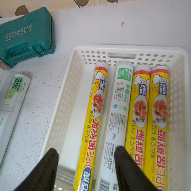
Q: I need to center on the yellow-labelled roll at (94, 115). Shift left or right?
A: Confirmed: right.
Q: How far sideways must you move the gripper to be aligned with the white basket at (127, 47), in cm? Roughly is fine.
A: For the white basket at (127, 47): 10 centimeters to the right.
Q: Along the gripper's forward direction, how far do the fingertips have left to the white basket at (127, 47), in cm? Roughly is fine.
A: 21 centimeters forward.
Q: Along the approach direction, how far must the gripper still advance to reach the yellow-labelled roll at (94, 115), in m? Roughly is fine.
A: Roughly 0.15 meters ahead of the tips.
